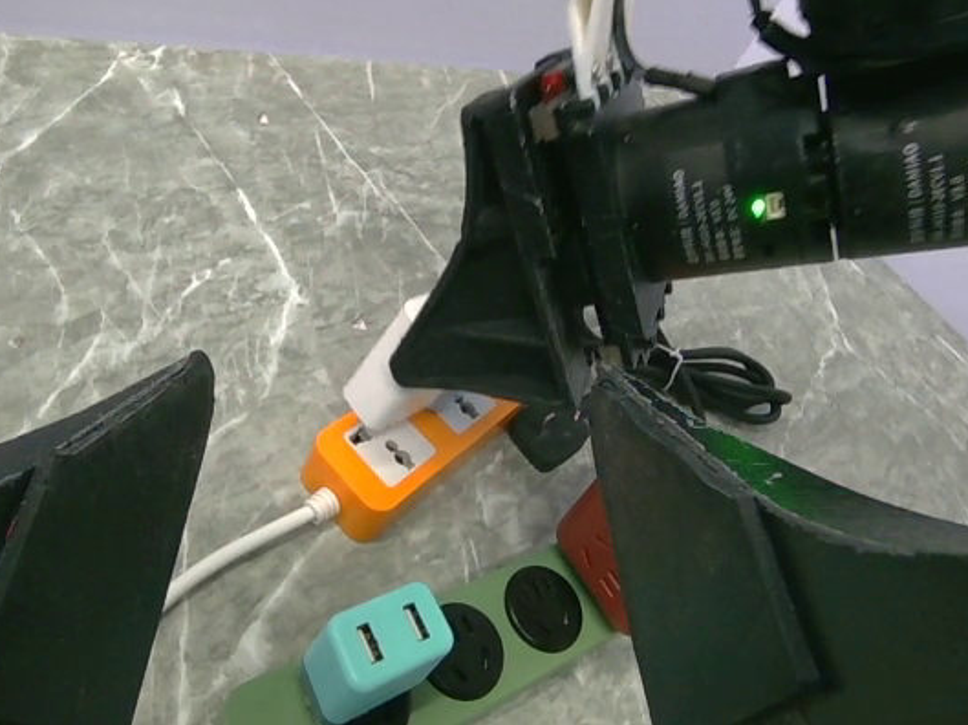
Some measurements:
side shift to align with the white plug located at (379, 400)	1.5 cm left
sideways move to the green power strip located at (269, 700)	4.9 cm left
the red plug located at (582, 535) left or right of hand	Right
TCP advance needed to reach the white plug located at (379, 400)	7.5 cm
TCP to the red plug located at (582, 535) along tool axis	3.6 cm
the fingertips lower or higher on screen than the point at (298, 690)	Higher
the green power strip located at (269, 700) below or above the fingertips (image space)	Below
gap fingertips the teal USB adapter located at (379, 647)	12.5 cm
